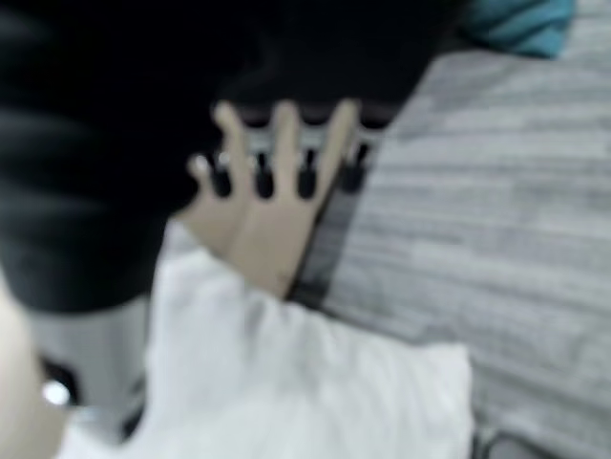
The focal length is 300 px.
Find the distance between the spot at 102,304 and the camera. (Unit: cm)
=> about 7.2 centimeters
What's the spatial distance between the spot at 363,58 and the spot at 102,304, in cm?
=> about 8.5 centimeters
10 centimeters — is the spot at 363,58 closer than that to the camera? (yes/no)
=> yes
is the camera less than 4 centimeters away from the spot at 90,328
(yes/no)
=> no
